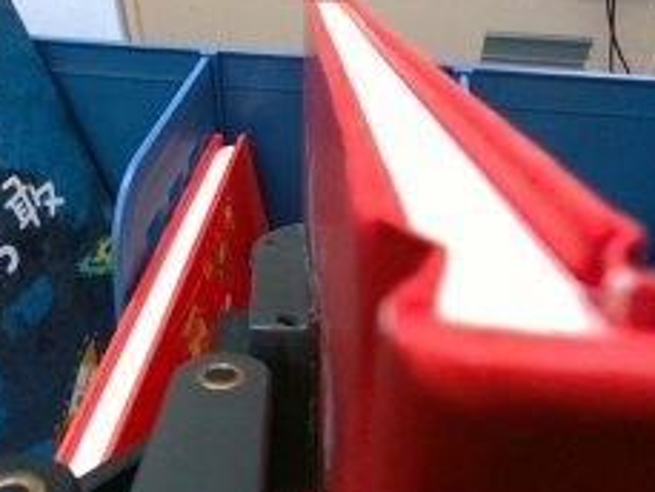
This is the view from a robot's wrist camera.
Roughly how much farther back than the point at (110, 381) is the point at (104, 72)?
A) 7.7 cm
B) 23.3 cm
C) 13.4 cm
A
Would you say the point at (150, 390) lies more than 6.2 cm from where the camera is?
A) No
B) Yes
B
How far does the camera sit from the point at (513, 10)?
A) 197.7 cm
B) 127.6 cm
B
closer to camera: the point at (210, 15) or the point at (224, 484)?
A) the point at (210, 15)
B) the point at (224, 484)
B
How far are the point at (104, 72) and the point at (293, 41) from each other?
A) 75.2 cm
B) 45.9 cm
C) 123.2 cm
D) 201.8 cm
C
what depth is the point at (293, 41) at
A) 83.1 cm
B) 50.0 cm
C) 138.0 cm
D) 229.2 cm
C
The point at (224, 484) to the point at (150, 390), how far?
A) 8.5 cm
B) 16.3 cm
A
